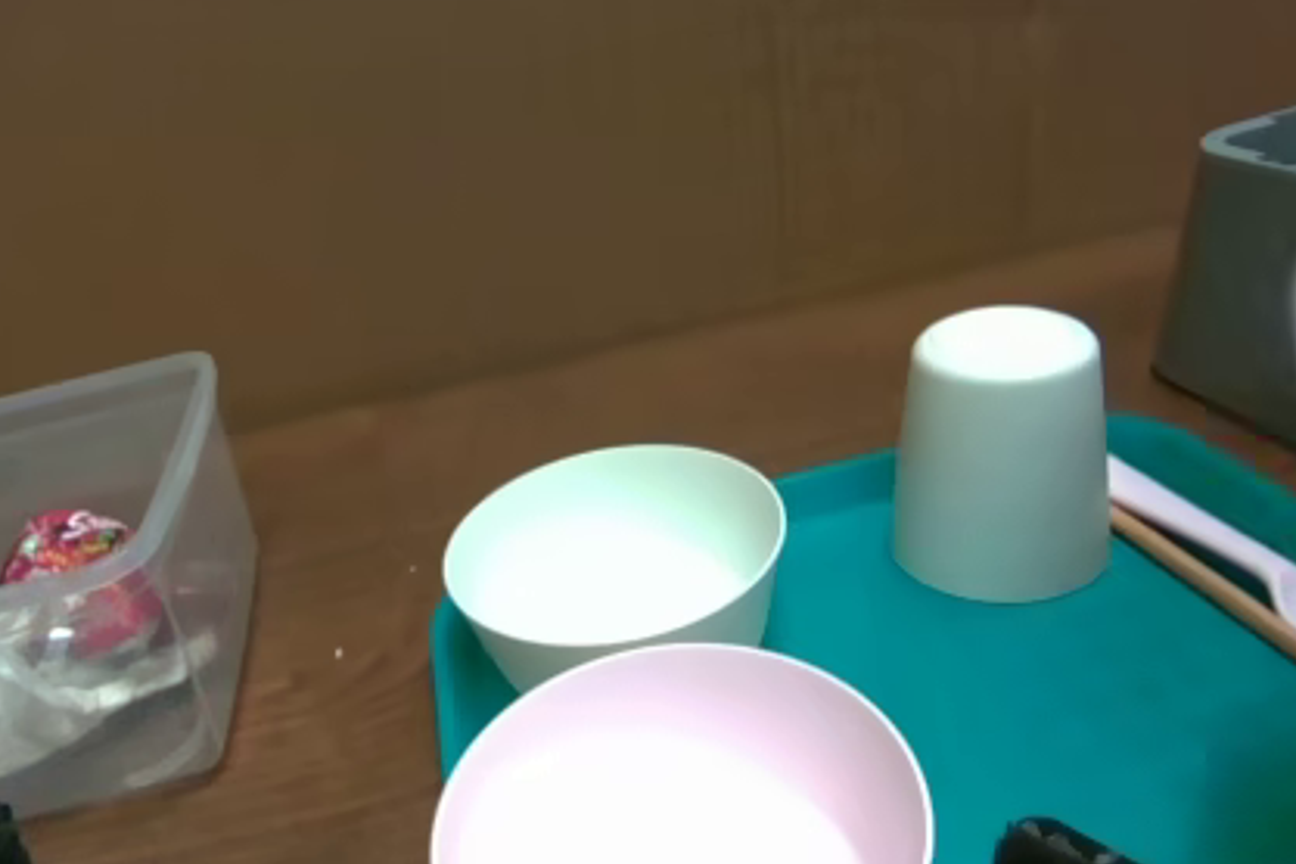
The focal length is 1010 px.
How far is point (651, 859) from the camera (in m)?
0.28
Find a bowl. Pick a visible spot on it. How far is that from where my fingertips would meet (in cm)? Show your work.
Where the fingertips would meet: pixel (503, 857), depth ≈ 9.5 cm
Bowl: pixel (685, 809), depth ≈ 28.5 cm
Ahead = object depth − fingertip depth = 28.5 − 9.5 = 19.0 cm
Right of the fingertips ≈ 4.9 cm
Down from the fingertips ≈ 5.4 cm
Straight-line distance = √(ahead² + right² + down²) = √(19.0² + 4.9² + 5.4²) = 20.4 cm
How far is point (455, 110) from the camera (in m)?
0.55
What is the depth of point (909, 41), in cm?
54.8
